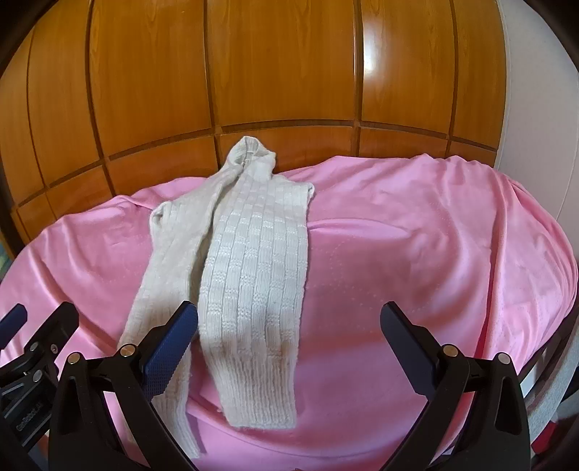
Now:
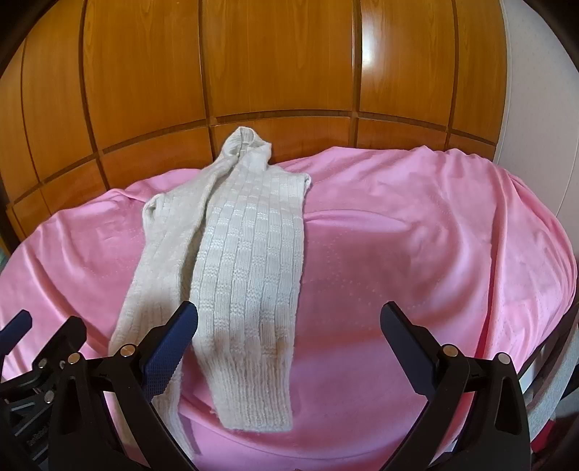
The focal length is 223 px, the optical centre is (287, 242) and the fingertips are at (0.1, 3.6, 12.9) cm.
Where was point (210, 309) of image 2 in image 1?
[218, 313]
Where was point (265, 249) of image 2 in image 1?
[270, 256]
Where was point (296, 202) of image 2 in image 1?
[300, 211]
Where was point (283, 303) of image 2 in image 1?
[288, 308]
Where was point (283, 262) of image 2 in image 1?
[288, 269]
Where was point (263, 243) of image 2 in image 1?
[268, 250]
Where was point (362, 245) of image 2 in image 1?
[363, 252]
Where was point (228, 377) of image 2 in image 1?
[235, 377]
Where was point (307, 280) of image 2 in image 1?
[311, 286]
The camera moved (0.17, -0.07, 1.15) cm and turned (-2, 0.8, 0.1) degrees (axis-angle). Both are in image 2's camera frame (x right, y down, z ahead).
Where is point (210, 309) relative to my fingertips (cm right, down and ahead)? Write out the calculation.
Match in image 1: (218, 313)
Lens distortion: small
With the camera's turn undone = (218, 313) rotated by (2, -0.8, -0.1) degrees = (215, 305)
Disparity in x = 215 - 210 = 5 px, too small to triangulate
Depth ~ 18.8 cm
Right of the camera ~ -7.0 cm
Down from the camera ~ 6.1 cm
Offset = (right, down, depth) - fingertips = (-7.0, 6.1, 18.8) - (0.1, 3.6, 12.9) = (-7.1, 2.5, 5.9) cm
Between the fingers? no
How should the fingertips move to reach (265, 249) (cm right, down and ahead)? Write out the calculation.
Match in image 1: (270, 256)
Lens distortion: small
With the camera's turn undone = (270, 256) rotated by (2, -0.8, -0.1) degrees = (267, 248)
Disparity in x = 267 - 265 = 2 px, too small to triangulate
Depth ~ 25.6 cm
Right of the camera = (x - centre x) * depth / focal length = (265 - 287) * 25.6 / 223 = -2.5 cm
Down from the camera = (y - centre y) * depth / focal length = (249 - 242) * 25.6 / 223 = 0.8 cm
Offset = (right, down, depth) - fingertips = (-2.5, 0.8, 25.6) - (0.1, 3.6, 12.9) = (-2.6, -2.8, 12.7) cm
Between the fingers? no
